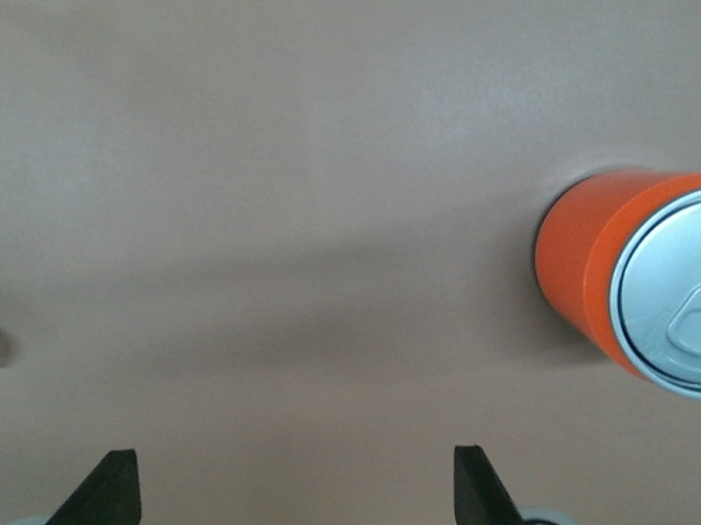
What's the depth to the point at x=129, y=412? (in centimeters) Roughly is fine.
approximately 70 centimeters

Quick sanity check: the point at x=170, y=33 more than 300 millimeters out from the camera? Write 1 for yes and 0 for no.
1

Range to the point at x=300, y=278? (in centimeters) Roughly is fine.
approximately 64 centimeters

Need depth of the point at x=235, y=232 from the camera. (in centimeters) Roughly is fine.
approximately 64 centimeters

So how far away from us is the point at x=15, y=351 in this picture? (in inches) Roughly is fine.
approximately 27 inches

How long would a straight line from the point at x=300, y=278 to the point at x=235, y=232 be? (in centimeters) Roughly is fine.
approximately 10 centimeters

